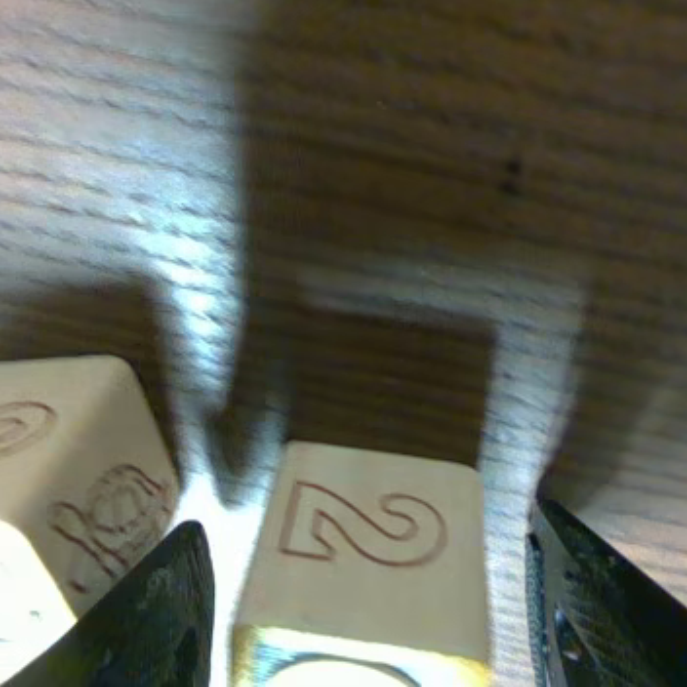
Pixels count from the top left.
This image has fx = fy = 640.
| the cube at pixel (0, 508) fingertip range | 1.9 in |
